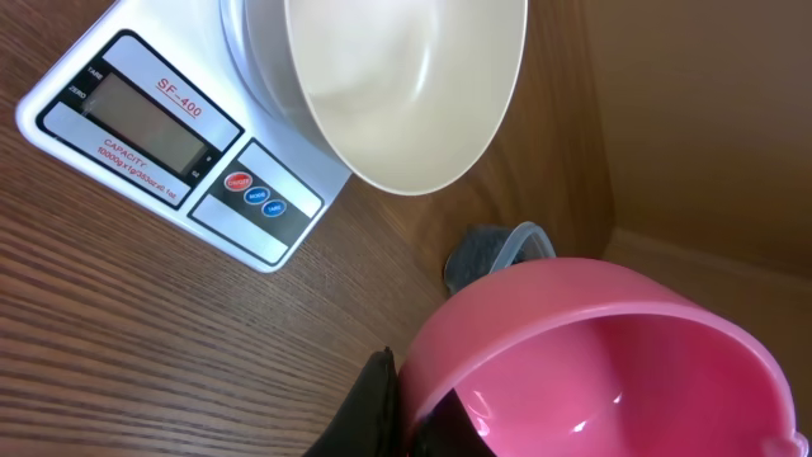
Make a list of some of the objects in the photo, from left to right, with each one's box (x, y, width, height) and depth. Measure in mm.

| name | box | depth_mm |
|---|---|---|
| white kitchen scale | [16, 0, 334, 273] | 192 |
| white bowl | [245, 0, 282, 195] | 272 |

